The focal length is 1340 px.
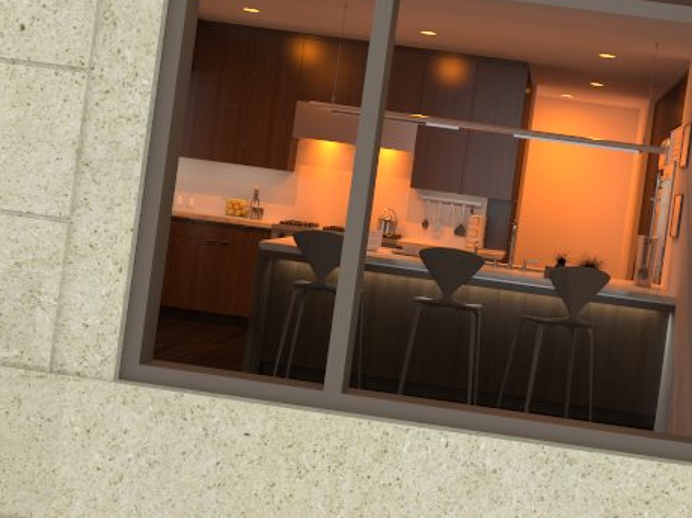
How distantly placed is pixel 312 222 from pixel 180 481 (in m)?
7.32

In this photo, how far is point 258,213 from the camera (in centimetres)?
1185

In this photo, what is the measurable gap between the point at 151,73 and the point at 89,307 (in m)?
0.86

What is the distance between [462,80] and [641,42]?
2.67 meters

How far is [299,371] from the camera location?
9.19 metres

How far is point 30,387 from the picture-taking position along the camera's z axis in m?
4.92

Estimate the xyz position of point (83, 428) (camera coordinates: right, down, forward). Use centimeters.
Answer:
(-92, 60, 489)

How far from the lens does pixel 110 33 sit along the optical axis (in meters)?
4.84

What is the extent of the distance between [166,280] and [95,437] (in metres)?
6.78

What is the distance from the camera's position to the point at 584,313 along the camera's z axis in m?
8.77

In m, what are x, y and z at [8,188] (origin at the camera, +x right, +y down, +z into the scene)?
(-1.19, -0.25, 4.91)

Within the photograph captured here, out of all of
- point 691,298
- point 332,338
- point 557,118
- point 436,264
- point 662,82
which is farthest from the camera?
point 557,118

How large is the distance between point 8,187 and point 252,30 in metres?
7.07

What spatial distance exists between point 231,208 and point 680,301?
16.3 ft

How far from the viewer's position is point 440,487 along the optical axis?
184 inches

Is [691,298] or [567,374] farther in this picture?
[567,374]

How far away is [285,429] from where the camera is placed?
475 centimetres

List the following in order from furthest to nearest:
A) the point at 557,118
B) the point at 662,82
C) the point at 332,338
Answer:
1. the point at 557,118
2. the point at 662,82
3. the point at 332,338

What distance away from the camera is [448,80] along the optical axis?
11.5 meters

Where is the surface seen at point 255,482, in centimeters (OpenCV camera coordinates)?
(-31, 78, 478)

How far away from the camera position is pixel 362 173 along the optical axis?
4752 mm

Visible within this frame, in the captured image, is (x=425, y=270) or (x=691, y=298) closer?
(x=691, y=298)

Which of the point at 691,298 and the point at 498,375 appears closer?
the point at 691,298
